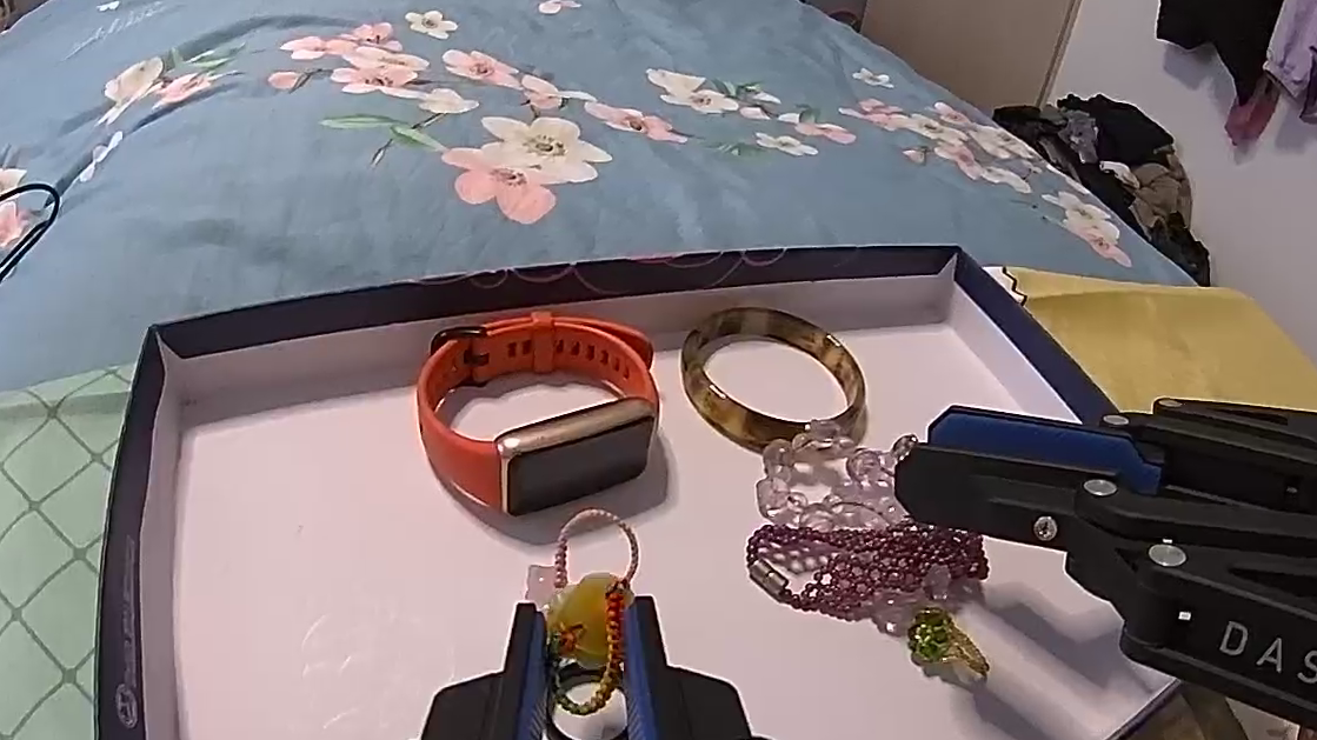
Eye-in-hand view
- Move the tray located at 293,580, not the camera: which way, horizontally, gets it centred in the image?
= right
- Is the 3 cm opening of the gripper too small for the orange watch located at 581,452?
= Yes.
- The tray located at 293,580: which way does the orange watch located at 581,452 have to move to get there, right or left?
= left
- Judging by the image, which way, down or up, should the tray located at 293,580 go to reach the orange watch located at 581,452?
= up
